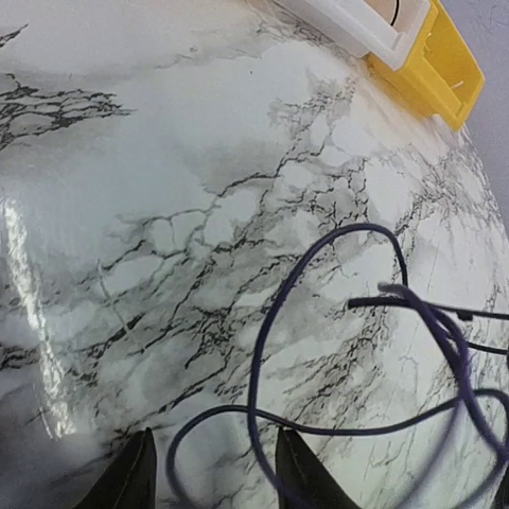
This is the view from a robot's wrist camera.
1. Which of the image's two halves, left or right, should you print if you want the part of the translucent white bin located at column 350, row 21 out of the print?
left
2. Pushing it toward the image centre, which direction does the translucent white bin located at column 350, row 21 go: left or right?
left
